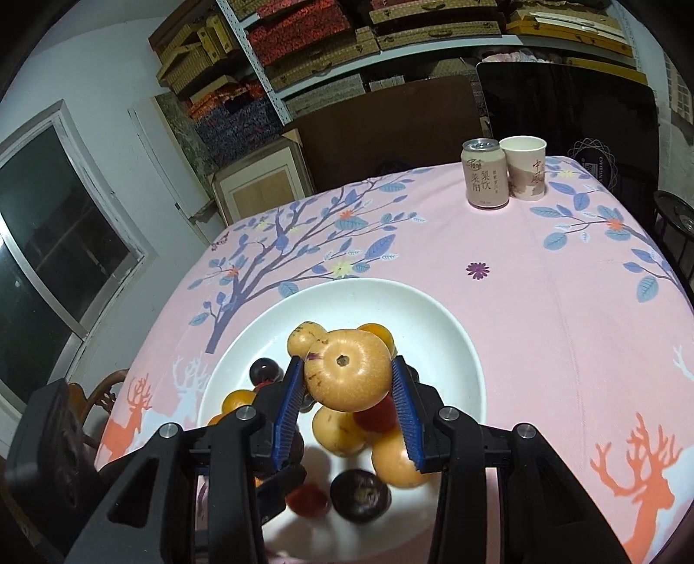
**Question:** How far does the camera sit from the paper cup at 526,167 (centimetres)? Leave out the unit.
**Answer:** 27.1

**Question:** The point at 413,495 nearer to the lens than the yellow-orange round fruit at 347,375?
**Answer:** no

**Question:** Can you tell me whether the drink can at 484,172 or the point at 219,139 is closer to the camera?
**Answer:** drink can at 484,172

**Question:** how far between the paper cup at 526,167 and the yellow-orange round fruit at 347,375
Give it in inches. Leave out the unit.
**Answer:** 14.0

